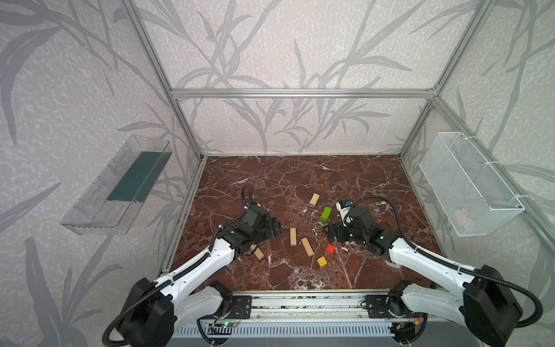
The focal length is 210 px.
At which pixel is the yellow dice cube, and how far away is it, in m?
(322, 261), 0.840 m
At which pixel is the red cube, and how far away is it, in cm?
(330, 248), 88.7 cm
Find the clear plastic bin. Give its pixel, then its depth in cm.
(107, 204), 64.8 cm
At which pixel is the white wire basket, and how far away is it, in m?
(464, 200), 0.808 m
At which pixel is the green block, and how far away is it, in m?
(326, 213), 0.978 m
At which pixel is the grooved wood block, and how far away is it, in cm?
(315, 196), 104.6 cm
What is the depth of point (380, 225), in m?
0.944
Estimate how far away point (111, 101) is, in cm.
67.8
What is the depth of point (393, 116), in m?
1.104
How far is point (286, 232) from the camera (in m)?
0.941
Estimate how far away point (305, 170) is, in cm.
117.4
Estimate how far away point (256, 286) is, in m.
0.801
